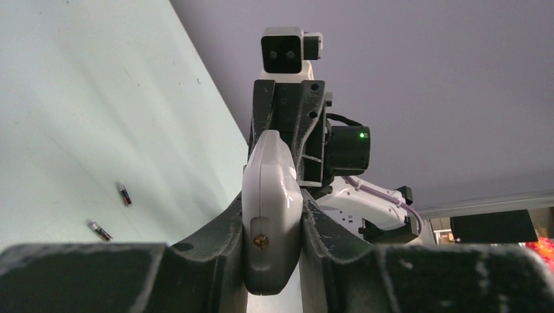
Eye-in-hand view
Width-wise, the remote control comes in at 0.9 in.
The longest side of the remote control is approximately 2.8 in.
